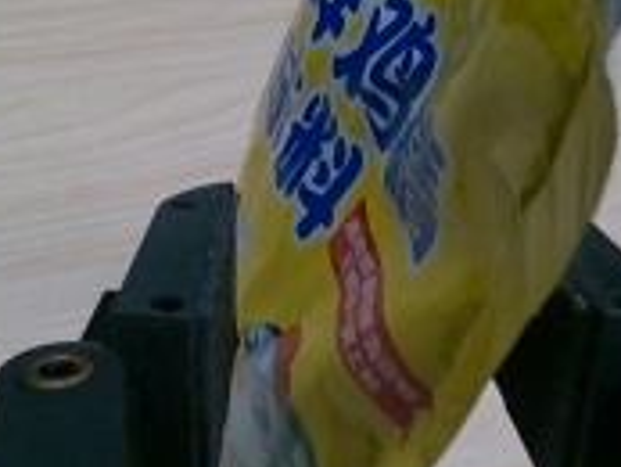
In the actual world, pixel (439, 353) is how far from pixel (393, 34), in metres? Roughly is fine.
roughly 0.04 metres

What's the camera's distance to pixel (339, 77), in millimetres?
roughly 113 millimetres

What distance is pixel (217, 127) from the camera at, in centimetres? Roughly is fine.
roughly 34 centimetres

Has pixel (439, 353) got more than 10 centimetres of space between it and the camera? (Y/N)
N

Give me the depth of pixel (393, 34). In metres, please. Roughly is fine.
roughly 0.10 metres

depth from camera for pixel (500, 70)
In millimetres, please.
roughly 71 millimetres

